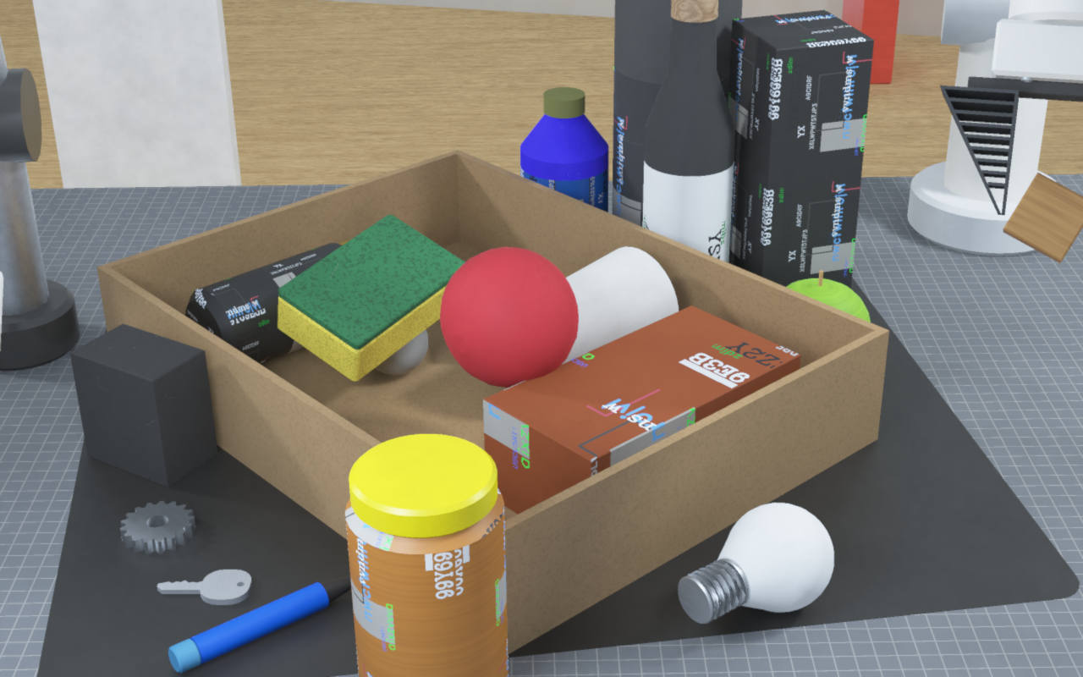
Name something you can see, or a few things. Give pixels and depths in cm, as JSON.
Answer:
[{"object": "bulb", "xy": [763, 565], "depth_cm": 77.8}, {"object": "marker", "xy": [255, 624], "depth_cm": 78.7}]

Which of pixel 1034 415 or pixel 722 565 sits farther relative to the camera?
pixel 1034 415

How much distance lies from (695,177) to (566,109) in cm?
13.1

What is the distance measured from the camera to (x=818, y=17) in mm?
1058

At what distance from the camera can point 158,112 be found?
216.4 cm

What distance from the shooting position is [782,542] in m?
0.780

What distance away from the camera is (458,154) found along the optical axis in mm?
1177

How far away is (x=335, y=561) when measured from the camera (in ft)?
2.796

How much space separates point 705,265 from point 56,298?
1.433 ft

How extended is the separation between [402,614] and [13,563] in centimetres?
27.4

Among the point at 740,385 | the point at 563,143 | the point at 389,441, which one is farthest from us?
the point at 563,143

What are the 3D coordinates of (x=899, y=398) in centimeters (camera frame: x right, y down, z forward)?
(22.9, 3.8, 100.1)

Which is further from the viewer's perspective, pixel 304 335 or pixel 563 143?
pixel 563 143

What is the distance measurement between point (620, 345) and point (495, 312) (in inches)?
3.73

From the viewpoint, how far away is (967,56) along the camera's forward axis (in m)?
1.158

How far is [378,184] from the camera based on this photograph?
113.7 centimetres

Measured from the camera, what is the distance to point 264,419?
35.39 inches

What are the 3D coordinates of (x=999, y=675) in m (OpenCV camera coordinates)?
(0.223, 0.164, 0.765)
